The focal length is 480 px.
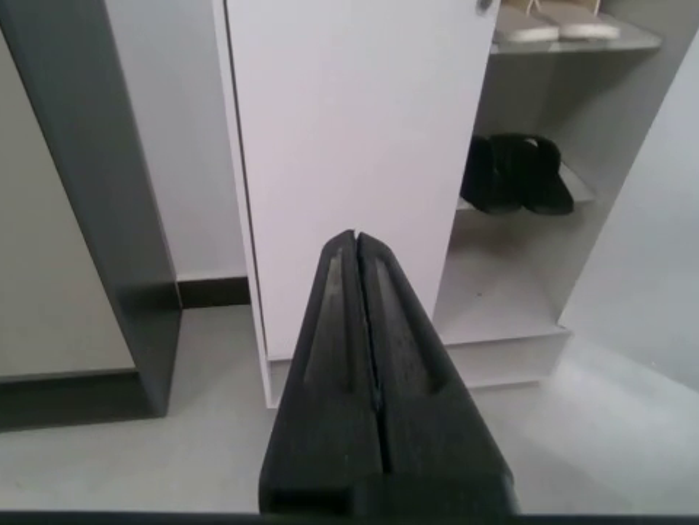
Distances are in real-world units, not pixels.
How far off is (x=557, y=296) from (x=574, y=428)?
0.232 m

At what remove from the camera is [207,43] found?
0.686 m

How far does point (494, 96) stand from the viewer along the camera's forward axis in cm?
81.9

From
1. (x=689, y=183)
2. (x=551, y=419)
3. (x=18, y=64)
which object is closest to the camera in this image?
(x=18, y=64)

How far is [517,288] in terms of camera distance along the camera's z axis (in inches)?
33.73

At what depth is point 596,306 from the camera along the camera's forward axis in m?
0.739

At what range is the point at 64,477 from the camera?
2.346ft

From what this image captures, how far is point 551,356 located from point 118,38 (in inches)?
33.69

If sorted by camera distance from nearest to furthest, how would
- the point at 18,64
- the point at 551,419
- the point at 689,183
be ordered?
the point at 18,64 < the point at 689,183 < the point at 551,419

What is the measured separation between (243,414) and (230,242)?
0.324 metres

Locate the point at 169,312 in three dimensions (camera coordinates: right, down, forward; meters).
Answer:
(-0.340, 0.095, 0.873)

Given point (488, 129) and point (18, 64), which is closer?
point (18, 64)

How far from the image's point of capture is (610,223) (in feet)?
2.200

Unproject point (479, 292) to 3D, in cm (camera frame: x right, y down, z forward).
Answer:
(22.7, 5.3, 84.9)

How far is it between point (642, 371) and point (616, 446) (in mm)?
181

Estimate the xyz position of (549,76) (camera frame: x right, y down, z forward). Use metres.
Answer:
(0.330, -0.307, 0.810)

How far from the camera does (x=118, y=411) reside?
763 millimetres

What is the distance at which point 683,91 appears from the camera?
21.94 inches

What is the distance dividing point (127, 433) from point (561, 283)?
0.759 metres

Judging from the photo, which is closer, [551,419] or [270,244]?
[270,244]

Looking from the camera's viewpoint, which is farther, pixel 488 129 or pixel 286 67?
pixel 488 129

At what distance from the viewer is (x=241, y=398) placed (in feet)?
2.715

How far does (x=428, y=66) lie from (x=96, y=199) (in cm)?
41.9
